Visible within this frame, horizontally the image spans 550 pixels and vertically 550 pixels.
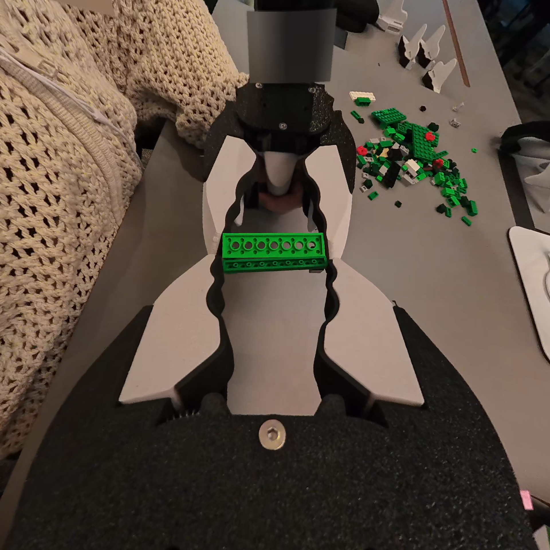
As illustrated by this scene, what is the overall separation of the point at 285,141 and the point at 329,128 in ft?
0.110

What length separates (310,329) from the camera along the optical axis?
9.46 inches

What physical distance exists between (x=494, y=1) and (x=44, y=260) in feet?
16.929

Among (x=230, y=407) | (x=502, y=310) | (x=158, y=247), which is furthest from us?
(x=502, y=310)

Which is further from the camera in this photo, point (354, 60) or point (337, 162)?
point (354, 60)

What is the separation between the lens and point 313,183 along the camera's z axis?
0.520 ft

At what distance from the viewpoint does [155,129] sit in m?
0.291

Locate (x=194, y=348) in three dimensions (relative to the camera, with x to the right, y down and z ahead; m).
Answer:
(-0.025, 0.023, 0.072)

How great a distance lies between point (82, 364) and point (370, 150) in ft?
1.419

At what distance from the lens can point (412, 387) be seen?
6.3 cm

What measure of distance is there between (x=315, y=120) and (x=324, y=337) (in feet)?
0.530

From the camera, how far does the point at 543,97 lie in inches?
98.26

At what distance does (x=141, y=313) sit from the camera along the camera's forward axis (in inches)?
3.33

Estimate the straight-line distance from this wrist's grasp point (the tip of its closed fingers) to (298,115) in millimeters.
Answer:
111

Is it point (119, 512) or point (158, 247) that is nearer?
point (119, 512)

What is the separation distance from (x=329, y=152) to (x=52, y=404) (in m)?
0.272

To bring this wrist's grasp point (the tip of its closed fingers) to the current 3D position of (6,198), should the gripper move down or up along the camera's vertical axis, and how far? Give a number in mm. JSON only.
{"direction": "up", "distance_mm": 33}

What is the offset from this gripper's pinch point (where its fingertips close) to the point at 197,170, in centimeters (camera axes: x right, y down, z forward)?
(-8.8, -11.0, 12.0)

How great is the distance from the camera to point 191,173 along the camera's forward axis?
0.260 meters

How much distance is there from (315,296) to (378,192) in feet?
0.635

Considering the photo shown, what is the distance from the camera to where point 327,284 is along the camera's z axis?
0.118 m

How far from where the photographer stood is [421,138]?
1.200 feet

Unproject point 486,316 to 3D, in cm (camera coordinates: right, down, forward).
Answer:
(28.6, 5.6, 31.2)

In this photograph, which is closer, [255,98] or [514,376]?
[255,98]

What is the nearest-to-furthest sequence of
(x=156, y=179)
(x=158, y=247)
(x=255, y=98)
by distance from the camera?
(x=255, y=98) → (x=158, y=247) → (x=156, y=179)

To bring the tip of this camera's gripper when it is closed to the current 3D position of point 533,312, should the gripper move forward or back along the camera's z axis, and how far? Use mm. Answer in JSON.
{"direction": "forward", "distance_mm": 190}

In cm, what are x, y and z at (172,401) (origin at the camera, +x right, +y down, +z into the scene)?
(-2.7, 3.3, 6.0)
